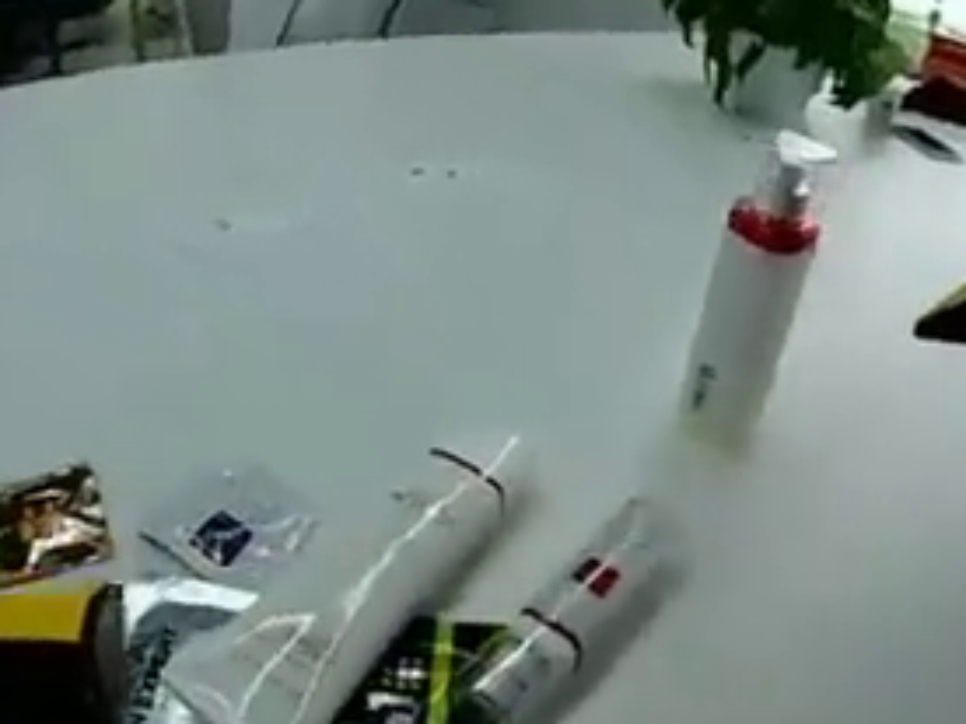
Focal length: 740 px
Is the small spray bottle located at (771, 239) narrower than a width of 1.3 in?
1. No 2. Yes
1
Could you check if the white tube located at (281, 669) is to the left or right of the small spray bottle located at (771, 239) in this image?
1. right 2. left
2
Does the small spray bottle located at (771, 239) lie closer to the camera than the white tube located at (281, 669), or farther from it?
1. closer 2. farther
2
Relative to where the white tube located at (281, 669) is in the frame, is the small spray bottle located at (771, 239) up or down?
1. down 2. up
2
